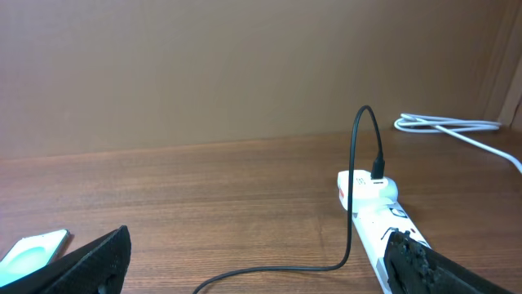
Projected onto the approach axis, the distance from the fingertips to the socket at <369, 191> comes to 21 centimetres.
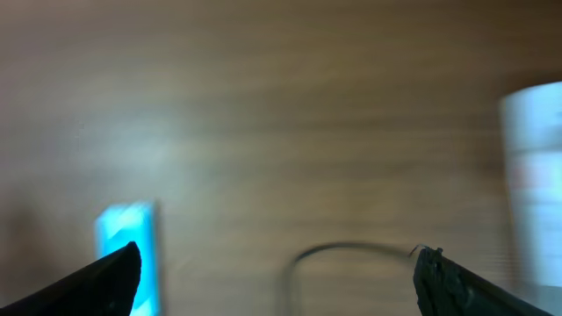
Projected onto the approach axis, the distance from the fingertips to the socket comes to 14 centimetres.
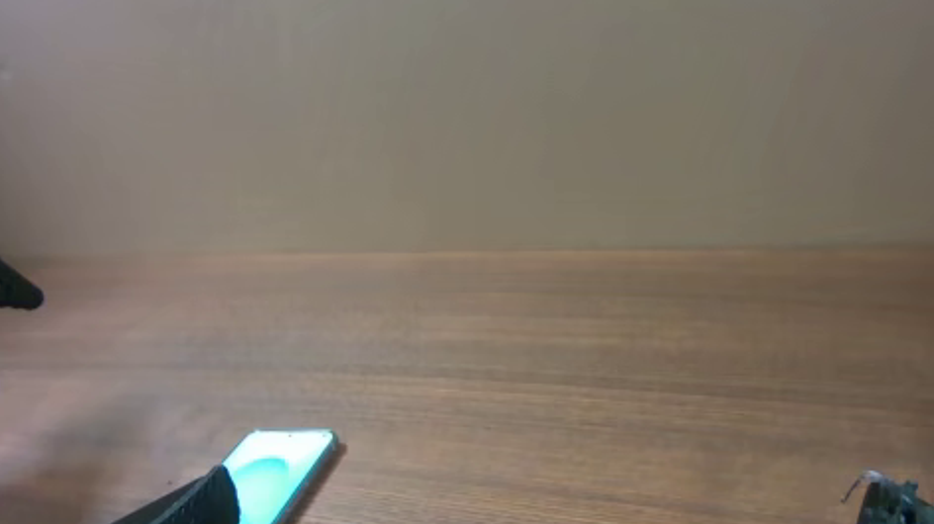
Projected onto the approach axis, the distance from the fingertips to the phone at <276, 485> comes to 22 centimetres.
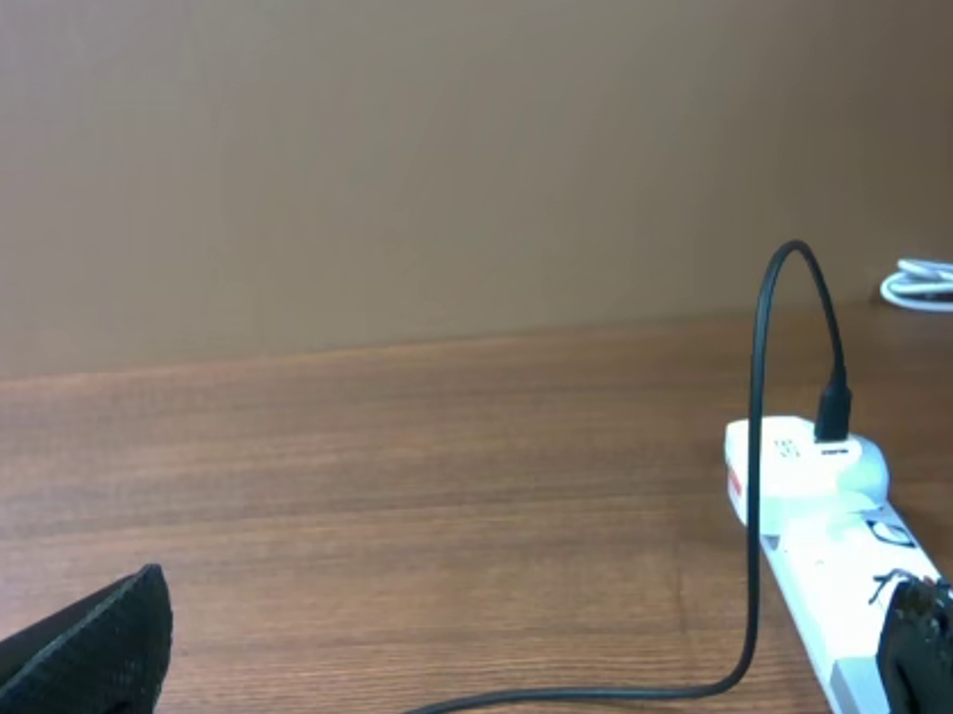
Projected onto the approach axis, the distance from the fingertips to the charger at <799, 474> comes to 21 centimetres.
